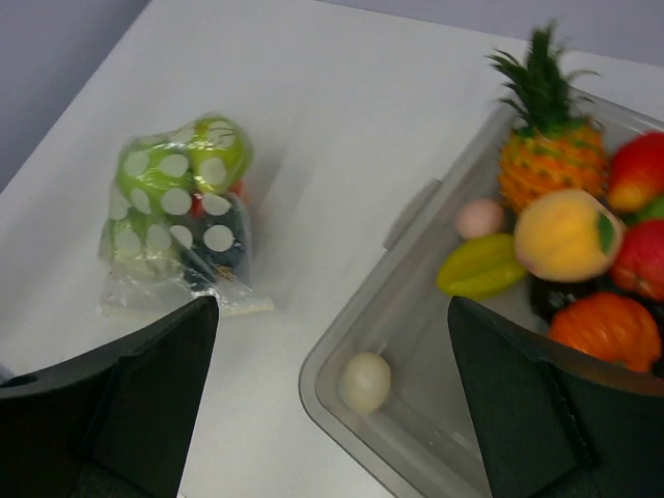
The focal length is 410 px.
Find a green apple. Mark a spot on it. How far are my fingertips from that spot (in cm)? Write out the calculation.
Where the fingertips would meet: pixel (331, 306), depth ≈ 14.9 cm
Green apple: pixel (153, 176), depth ≈ 41.8 cm
Ahead = object depth - fingertip depth = 41.8 - 14.9 = 26.9 cm
Right of the fingertips ≈ -18.8 cm
Down from the fingertips ≈ -9.9 cm
Distance = √(ahead² + right² + down²) = √(26.9² + (-18.8)² + (-9.9)²) = 34.3 cm
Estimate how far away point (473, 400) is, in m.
0.126
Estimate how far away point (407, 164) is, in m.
0.528
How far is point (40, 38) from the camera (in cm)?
65.5
